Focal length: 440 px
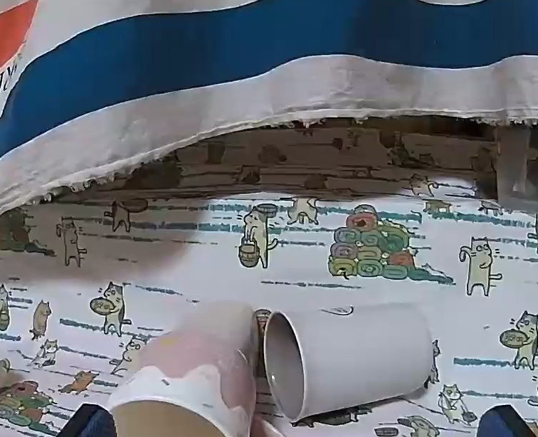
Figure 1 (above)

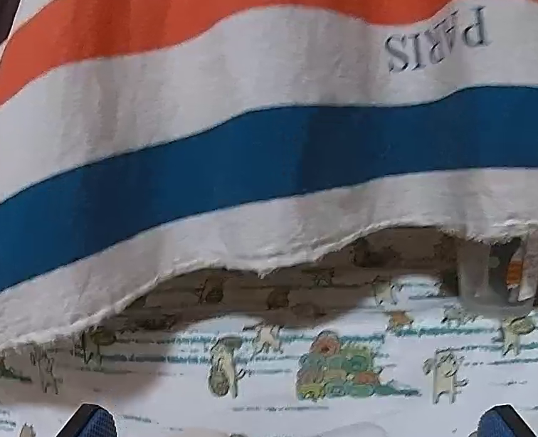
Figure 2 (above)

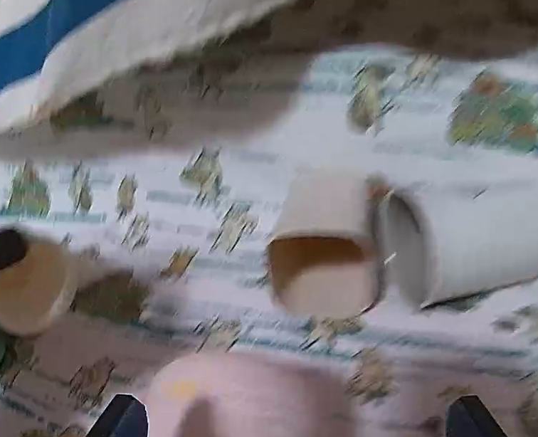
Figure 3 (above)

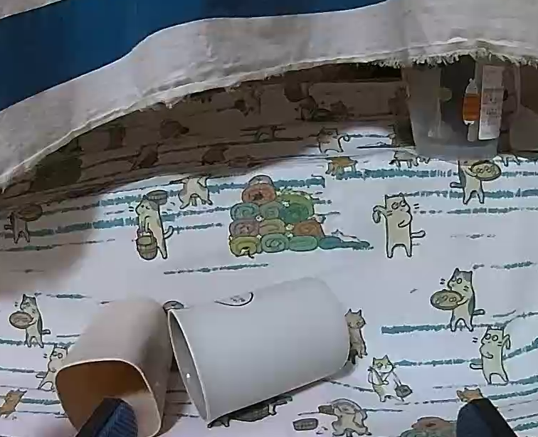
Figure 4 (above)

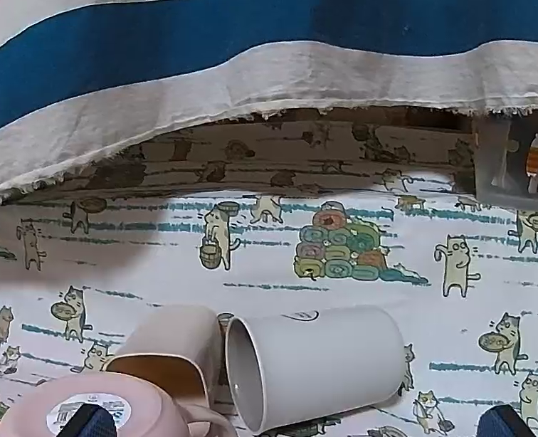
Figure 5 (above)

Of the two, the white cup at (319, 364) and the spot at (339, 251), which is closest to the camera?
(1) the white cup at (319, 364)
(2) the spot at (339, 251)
1
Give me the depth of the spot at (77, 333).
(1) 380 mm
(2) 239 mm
1
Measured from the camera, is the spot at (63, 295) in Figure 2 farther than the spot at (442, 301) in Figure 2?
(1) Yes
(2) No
2
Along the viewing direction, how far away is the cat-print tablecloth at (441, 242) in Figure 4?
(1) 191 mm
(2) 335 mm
2
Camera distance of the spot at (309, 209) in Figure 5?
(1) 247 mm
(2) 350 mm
2
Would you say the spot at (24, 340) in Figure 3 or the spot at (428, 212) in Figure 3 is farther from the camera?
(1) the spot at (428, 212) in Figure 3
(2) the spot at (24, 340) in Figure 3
2
